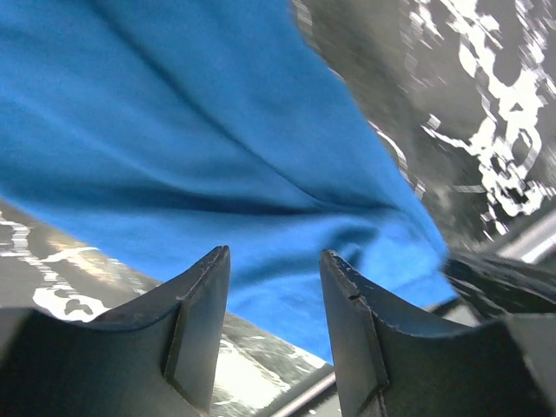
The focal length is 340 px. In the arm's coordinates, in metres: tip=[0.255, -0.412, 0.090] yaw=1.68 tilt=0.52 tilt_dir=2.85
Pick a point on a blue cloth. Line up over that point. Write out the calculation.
Blue cloth: pixel (172, 129)
Spot straight below the gripper: (255, 210)
Error right in the image ≈ -0.043 m
Error up in the image ≈ 0.046 m
Image right, in the arm's axes = (cos(yaw), sin(yaw)) = (cos(1.68), sin(1.68)) = (-0.109, 0.994)
Image up, in the arm's axes = (-sin(yaw), cos(yaw)) = (-0.994, -0.109)
Move = error right · image right + error up · image up = -0.043 · (-0.109, 0.994) + 0.046 · (-0.994, -0.109) = (-0.041, -0.048) m
Goal = tip + move = (0.255, -0.412) + (-0.041, -0.048) = (0.214, -0.460) m
Length of the move = √((-0.041)² + (-0.048)²) = 0.063 m
Lined up before moving (within 0.02 m)? 0.063 ≥ 0.02, so no
